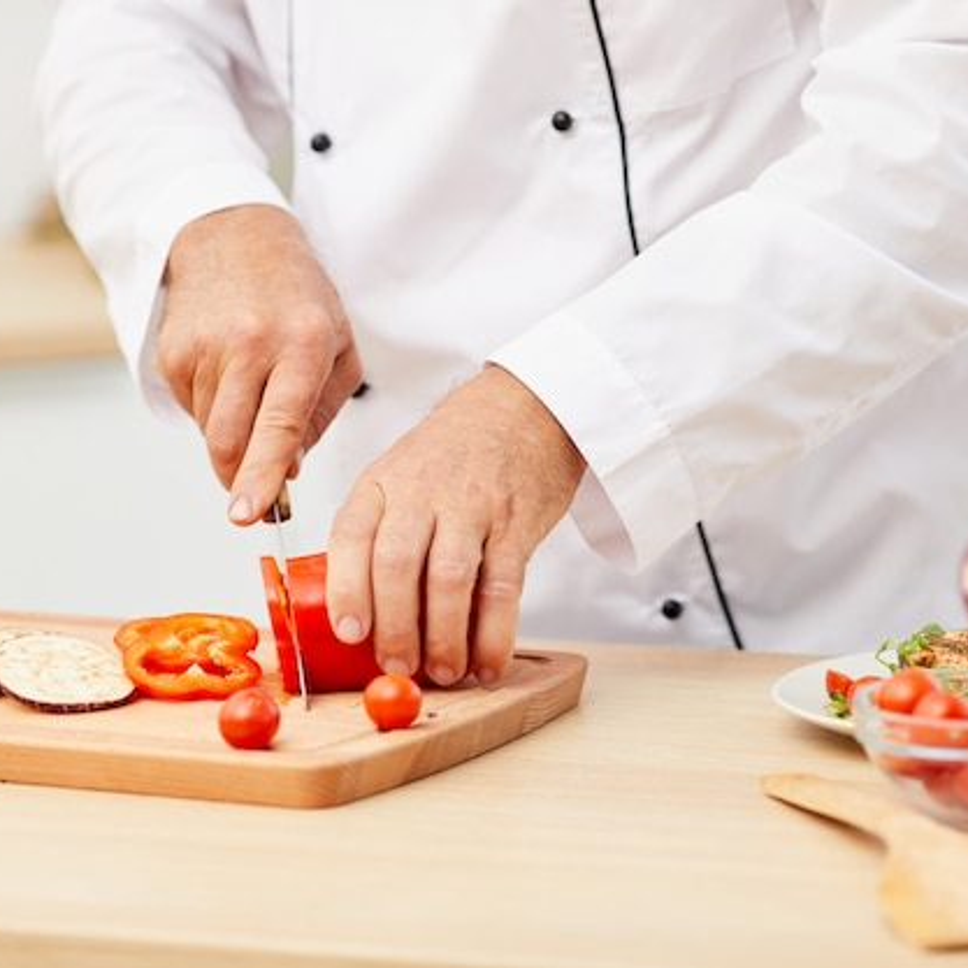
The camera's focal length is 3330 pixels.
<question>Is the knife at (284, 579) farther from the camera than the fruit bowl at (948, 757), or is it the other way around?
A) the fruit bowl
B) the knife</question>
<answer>B</answer>
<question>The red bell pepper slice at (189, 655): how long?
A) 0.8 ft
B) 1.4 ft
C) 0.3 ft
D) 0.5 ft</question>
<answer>C</answer>
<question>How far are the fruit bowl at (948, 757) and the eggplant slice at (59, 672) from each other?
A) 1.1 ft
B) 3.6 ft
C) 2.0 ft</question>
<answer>C</answer>
